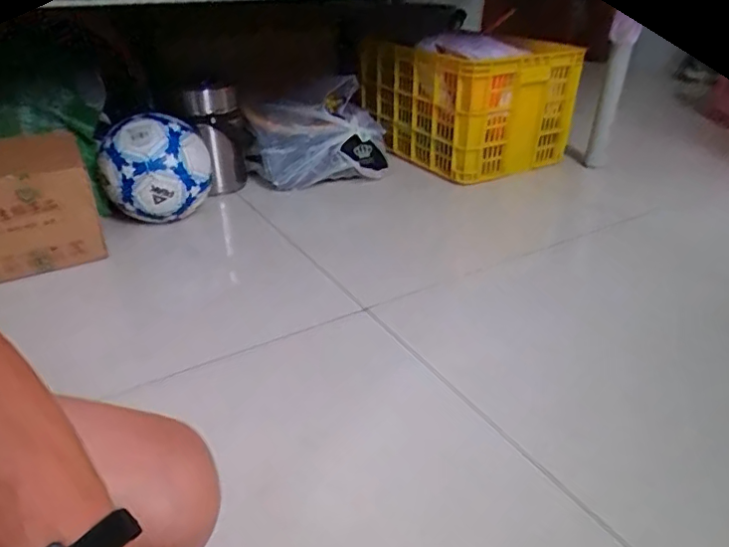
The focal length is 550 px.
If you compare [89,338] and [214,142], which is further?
[214,142]

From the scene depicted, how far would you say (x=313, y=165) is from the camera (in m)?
1.199

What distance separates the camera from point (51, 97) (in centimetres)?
102.8

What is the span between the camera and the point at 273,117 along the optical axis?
118.1 cm

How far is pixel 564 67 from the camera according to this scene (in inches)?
43.16

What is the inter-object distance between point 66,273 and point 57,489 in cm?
74.6

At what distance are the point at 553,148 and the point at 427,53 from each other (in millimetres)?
342

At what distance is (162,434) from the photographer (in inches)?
16.68

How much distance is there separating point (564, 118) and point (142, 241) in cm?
91.0

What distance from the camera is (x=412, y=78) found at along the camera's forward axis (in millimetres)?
1245

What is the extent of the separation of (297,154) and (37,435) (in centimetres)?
90.1

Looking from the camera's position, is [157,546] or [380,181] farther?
[380,181]

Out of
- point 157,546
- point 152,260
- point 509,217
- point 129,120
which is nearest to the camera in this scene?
point 157,546

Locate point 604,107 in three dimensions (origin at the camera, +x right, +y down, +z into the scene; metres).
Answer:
(0.485, -0.335, 1.116)

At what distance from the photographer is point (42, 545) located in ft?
1.003

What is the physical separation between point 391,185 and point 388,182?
0.010 m

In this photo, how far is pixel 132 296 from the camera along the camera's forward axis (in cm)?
101.0

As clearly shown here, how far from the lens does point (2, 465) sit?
30.8cm

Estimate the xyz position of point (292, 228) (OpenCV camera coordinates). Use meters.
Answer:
(-0.169, -0.107, 1.307)

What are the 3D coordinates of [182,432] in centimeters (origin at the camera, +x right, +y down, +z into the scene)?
(-14.5, 12.6, 43.9)

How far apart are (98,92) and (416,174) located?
2.265 ft

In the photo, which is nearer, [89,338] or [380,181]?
[89,338]

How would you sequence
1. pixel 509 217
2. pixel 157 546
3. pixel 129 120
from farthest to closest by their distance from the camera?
pixel 509 217 > pixel 129 120 > pixel 157 546
